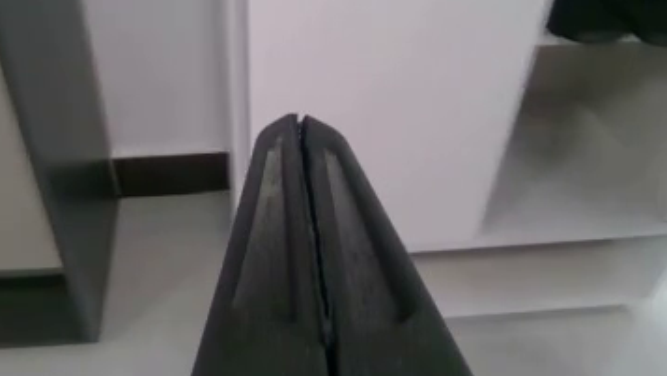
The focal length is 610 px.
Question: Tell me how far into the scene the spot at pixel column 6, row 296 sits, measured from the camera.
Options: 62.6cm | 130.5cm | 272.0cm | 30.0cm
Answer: 62.6cm

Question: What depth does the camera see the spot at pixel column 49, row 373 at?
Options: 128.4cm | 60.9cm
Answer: 60.9cm

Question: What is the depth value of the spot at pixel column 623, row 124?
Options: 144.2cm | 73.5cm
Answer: 73.5cm

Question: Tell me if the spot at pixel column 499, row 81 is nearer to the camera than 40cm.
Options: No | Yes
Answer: No

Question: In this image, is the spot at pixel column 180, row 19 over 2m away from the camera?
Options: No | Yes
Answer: No

